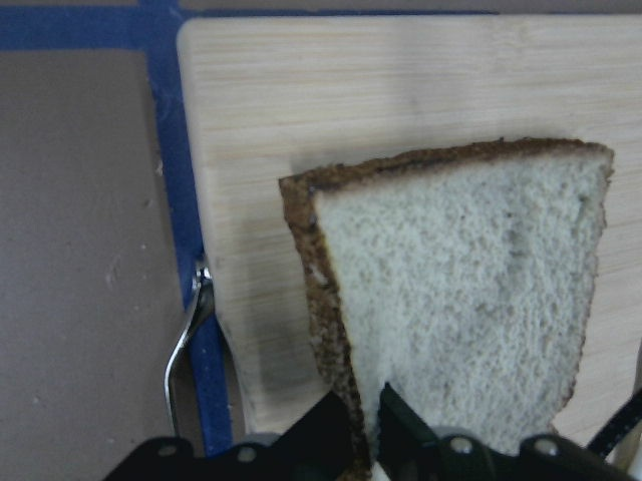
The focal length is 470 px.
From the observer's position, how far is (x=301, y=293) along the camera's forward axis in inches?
5.51

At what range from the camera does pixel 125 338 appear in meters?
0.14

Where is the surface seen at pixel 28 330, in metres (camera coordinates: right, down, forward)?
(-0.083, 0.025, 0.131)

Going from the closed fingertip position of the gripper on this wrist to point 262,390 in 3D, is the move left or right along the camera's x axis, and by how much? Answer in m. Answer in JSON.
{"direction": "left", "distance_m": 0.031}

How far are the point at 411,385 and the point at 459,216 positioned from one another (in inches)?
2.02

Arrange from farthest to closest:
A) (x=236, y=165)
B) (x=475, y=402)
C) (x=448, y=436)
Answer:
1. (x=475, y=402)
2. (x=236, y=165)
3. (x=448, y=436)

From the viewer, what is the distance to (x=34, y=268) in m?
0.13

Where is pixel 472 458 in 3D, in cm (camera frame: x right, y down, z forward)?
(3.1, 4.5, 9.7)

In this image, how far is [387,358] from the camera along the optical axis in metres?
0.13

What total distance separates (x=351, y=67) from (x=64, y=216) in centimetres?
8.7

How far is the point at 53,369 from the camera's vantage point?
136 millimetres

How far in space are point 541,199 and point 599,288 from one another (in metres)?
0.07

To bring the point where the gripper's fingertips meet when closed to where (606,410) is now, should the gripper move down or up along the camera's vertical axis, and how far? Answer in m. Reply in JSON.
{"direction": "down", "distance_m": 0.020}

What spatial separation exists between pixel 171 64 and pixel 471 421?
0.462 ft

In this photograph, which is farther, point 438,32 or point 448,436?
point 438,32

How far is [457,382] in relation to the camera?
0.14 metres

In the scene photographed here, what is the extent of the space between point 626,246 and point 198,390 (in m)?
0.17

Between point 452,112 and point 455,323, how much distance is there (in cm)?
6.3

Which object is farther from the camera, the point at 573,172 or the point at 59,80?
the point at 573,172

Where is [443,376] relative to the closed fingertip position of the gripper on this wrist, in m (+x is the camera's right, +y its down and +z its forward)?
(0.025, -0.016, -0.018)

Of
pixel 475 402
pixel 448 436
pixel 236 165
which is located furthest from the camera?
pixel 475 402

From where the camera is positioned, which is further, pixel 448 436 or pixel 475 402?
pixel 475 402

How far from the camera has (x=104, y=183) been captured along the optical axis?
0.13m

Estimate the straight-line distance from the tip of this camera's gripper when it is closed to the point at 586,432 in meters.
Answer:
0.12

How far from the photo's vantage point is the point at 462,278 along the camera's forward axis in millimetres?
137

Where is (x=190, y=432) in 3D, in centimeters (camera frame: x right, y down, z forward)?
(-4.5, 6.4, 15.6)

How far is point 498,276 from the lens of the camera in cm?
14.2
